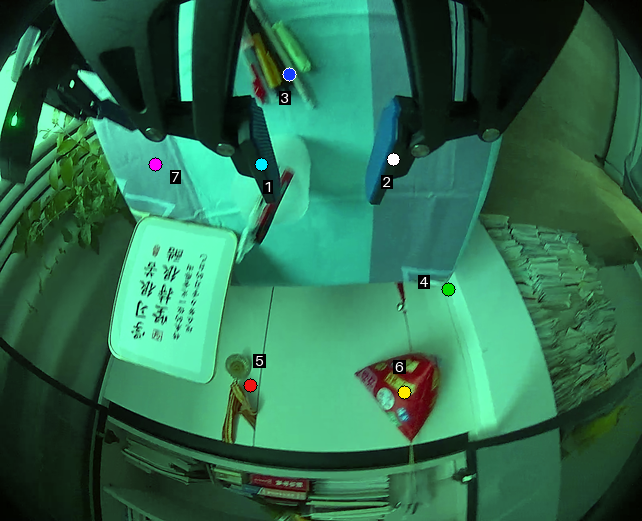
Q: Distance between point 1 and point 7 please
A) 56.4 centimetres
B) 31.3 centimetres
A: B
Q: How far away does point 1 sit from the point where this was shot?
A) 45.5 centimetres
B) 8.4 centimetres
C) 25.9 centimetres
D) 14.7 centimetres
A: B
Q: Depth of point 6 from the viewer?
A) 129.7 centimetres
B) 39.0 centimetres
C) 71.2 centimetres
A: B
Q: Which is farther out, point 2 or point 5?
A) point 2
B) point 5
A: B
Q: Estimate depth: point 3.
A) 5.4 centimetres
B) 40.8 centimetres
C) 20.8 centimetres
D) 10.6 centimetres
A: C
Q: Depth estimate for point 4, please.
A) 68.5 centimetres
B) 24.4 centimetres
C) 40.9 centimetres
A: A
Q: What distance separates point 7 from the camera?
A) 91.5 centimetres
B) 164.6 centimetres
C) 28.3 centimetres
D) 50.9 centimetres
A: C
